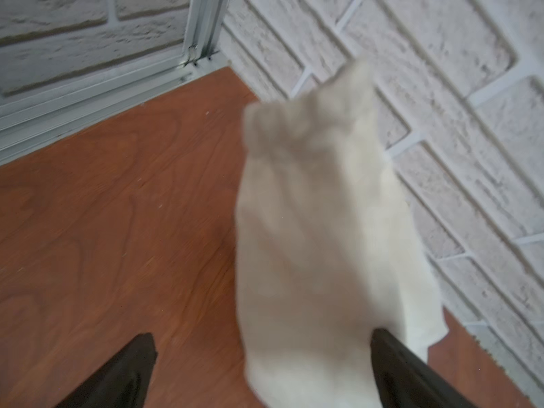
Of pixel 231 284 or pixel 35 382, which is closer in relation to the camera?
pixel 35 382

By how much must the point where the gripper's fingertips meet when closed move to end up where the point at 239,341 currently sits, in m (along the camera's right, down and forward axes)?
(-0.026, 0.063, 0.107)

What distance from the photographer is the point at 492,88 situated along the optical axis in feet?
0.78

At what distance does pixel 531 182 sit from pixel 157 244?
39.3 cm

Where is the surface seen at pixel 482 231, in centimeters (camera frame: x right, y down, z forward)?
(27.9, 3.5, 31.4)

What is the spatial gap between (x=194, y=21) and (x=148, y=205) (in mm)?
265

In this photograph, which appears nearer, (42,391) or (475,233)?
(42,391)

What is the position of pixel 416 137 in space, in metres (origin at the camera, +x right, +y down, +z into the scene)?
(0.180, -0.077, 0.296)

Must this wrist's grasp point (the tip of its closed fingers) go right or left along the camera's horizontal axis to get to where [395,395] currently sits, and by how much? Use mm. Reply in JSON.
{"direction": "right", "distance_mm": 46}

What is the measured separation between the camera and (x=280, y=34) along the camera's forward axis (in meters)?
0.32

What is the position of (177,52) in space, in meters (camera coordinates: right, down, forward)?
(-0.134, -0.199, 0.322)

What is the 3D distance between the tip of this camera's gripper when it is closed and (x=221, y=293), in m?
0.12

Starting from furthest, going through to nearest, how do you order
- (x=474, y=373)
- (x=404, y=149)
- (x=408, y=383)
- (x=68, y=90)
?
1. (x=474, y=373)
2. (x=404, y=149)
3. (x=68, y=90)
4. (x=408, y=383)

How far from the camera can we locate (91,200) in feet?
0.62

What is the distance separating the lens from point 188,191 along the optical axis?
0.762ft

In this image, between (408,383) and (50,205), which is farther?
(50,205)

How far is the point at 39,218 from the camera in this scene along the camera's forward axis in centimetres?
16.8

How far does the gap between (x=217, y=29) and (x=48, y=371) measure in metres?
0.40

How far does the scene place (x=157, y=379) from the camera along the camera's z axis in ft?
0.54

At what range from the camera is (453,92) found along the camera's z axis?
0.836 ft

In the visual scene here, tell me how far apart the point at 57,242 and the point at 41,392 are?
0.09 meters

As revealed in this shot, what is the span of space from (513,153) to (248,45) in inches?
13.86

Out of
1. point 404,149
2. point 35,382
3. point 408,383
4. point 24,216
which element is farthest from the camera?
point 404,149

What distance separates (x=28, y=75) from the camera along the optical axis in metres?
0.21

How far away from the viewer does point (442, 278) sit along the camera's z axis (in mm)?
384

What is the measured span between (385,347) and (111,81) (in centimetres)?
34.5

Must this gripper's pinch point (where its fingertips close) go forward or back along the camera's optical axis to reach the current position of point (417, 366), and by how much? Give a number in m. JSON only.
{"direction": "back", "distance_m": 0.021}
